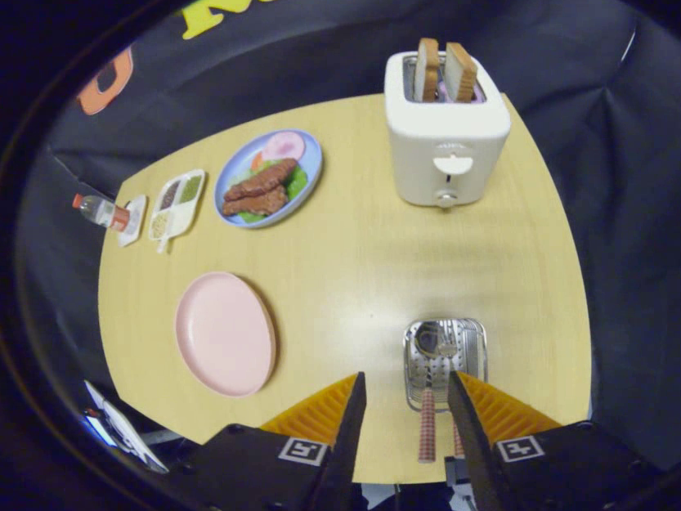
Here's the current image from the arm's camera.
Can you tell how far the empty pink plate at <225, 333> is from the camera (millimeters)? 383 millimeters
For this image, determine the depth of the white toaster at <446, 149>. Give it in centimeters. 22.3 centimeters
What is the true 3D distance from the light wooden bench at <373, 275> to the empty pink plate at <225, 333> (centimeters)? 26.4 centimeters
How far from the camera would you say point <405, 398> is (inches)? 11.3 inches
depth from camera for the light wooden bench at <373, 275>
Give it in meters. 0.354 meters
